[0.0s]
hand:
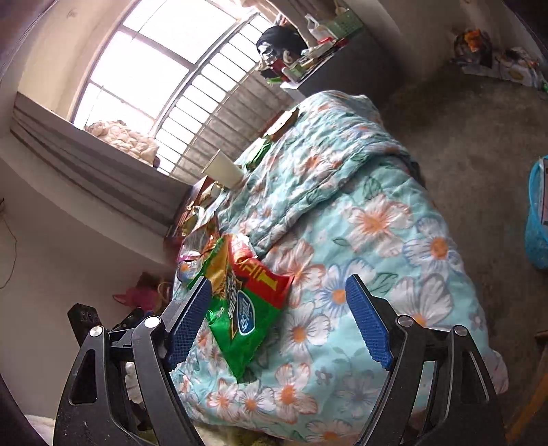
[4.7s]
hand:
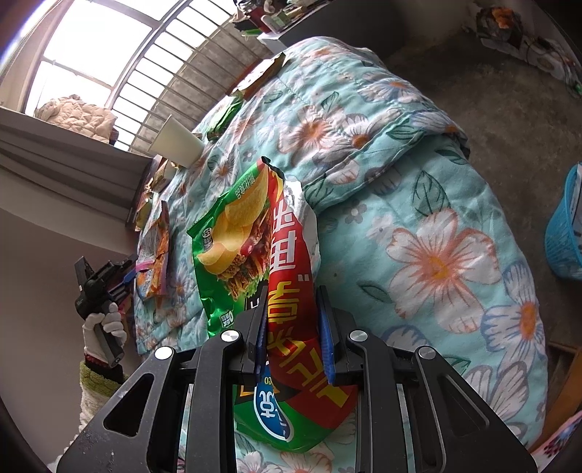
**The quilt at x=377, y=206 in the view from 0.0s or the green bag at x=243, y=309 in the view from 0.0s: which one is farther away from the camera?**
green bag

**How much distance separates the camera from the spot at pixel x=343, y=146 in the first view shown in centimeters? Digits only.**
25.9

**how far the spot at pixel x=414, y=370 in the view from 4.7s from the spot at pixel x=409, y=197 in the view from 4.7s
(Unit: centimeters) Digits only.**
9.6

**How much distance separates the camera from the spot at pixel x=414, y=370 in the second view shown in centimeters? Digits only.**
6.0

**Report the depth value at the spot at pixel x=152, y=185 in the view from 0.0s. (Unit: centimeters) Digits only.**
130.8

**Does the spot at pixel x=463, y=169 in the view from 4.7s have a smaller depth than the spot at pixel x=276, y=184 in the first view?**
yes

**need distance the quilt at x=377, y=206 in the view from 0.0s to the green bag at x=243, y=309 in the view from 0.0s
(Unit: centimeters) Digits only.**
18.7

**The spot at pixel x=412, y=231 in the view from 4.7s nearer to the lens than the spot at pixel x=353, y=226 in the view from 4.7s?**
yes

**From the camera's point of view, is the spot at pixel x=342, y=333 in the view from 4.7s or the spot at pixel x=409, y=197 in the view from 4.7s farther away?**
spot at pixel x=409, y=197 in the view from 4.7s

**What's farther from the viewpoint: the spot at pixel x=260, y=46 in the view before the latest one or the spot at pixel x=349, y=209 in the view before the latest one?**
spot at pixel x=260, y=46 in the view before the latest one

